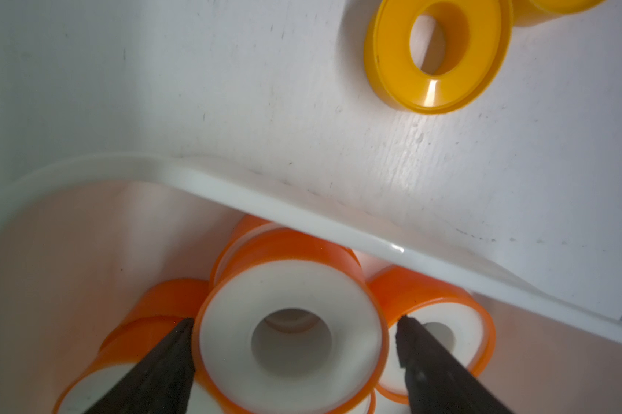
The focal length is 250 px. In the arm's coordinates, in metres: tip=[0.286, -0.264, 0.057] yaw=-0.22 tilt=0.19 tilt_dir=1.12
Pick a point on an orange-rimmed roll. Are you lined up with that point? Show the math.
Orange-rimmed roll: pixel (292, 284)
Going straight down, the gripper lands at: (301, 260)
Gap right in the picture: about -0.004 m
Gap up in the picture: about 0.023 m (measured in the arm's xy plane; from this camera angle, the point appears below the landing spot)
Picture right, in the arm's axes = (cos(yaw), sin(yaw)) = (cos(-0.22), sin(-0.22)) = (0.976, -0.218)
Picture up, in the arm's axes = (-sin(yaw), cos(yaw)) = (0.218, 0.976)
Move = gap right * picture right + gap up * picture up = -0.004 * (0.976, -0.218) + 0.023 * (0.218, 0.976) = (0.001, 0.023) m
New position = tip + move = (0.286, -0.264) + (0.001, 0.023) = (0.287, -0.241) m
Length of the move = sqrt(0.001^2 + 0.023^2) = 0.023 m
Lined up (within 0.02 m)? 0.023 >= 0.02, so no
